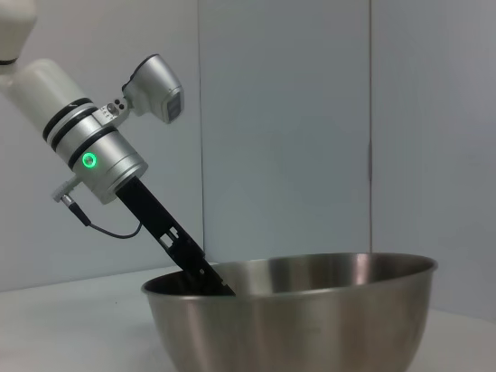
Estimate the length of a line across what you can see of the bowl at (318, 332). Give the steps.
True size: about 17.7 cm
Opposite edges: (166, 348), (425, 322)
Size in pixels = sqrt((425 - 166)^2 + (348 - 322)^2) = 260 px
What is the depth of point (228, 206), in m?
0.974
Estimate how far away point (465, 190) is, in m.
0.607
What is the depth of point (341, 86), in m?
0.733
